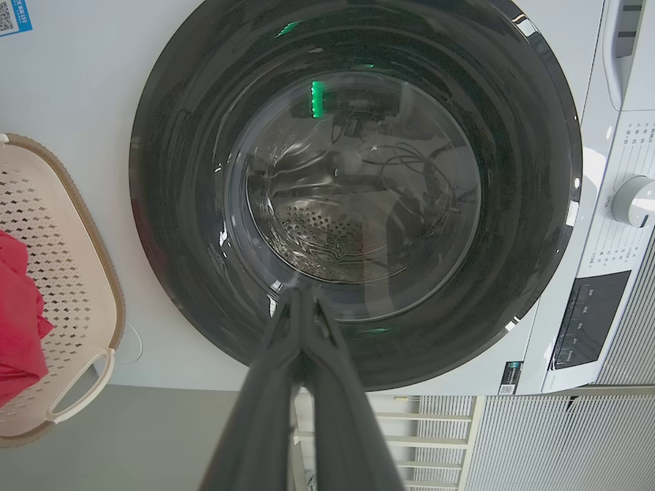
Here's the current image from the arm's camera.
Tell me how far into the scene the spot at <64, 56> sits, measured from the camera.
It's about 29.9 centimetres away.

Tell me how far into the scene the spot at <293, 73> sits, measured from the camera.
It's about 29.6 centimetres away.

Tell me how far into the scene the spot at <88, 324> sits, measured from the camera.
It's about 40.5 centimetres away.

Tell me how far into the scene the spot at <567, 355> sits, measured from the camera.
It's about 43.7 centimetres away.

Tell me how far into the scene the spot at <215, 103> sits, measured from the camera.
It's about 29.0 centimetres away.

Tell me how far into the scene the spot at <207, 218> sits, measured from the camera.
It's about 35.0 centimetres away.

